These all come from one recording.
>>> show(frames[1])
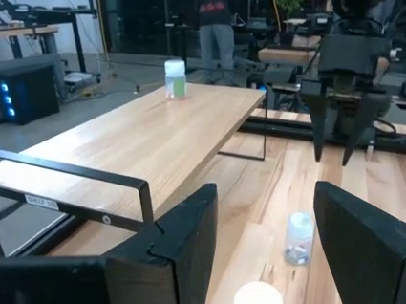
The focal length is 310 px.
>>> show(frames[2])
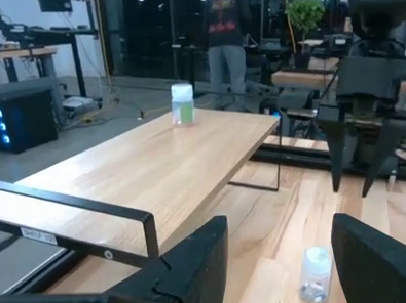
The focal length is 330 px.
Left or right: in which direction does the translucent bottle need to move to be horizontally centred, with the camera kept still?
Left.
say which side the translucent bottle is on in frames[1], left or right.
Right.
